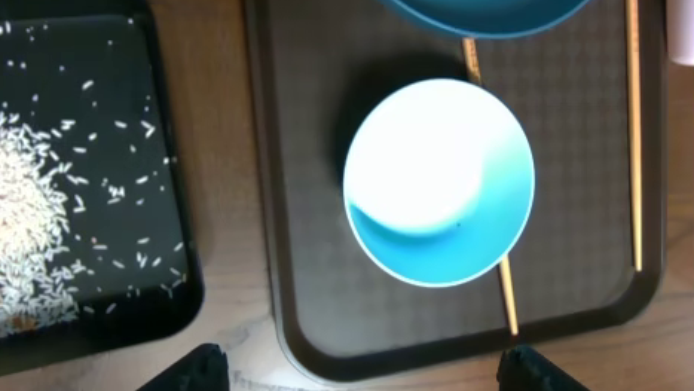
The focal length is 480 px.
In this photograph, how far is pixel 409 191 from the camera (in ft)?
1.049

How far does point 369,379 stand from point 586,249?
0.191m

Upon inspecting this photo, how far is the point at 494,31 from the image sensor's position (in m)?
0.275

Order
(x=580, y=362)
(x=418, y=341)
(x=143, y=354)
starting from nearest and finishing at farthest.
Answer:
(x=143, y=354) → (x=418, y=341) → (x=580, y=362)

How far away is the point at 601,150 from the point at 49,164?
0.367m

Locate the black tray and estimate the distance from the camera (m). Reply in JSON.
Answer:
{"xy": [124, 307], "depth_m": 0.286}

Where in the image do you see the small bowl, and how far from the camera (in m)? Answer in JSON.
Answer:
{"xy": [437, 180], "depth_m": 0.324}

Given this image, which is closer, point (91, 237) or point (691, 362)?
point (91, 237)

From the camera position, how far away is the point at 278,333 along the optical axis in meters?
0.308

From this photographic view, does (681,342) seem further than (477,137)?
Yes

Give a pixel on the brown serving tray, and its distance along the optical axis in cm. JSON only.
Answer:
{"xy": [575, 283], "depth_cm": 36.1}

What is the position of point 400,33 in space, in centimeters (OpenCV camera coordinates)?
(3.5, -10.5, 31.4)

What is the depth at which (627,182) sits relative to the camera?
1.200 feet

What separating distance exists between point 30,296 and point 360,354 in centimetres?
19.9

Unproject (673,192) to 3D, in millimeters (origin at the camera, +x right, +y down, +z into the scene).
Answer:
(266, -2, 380)

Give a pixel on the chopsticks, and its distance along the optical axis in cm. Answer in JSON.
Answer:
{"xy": [633, 112], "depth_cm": 36.1}

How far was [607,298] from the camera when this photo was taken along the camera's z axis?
1.212ft

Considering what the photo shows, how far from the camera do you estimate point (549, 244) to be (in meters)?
0.352

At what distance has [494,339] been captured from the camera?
1.133 feet

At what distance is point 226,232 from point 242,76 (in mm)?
95

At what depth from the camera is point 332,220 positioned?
0.312 metres
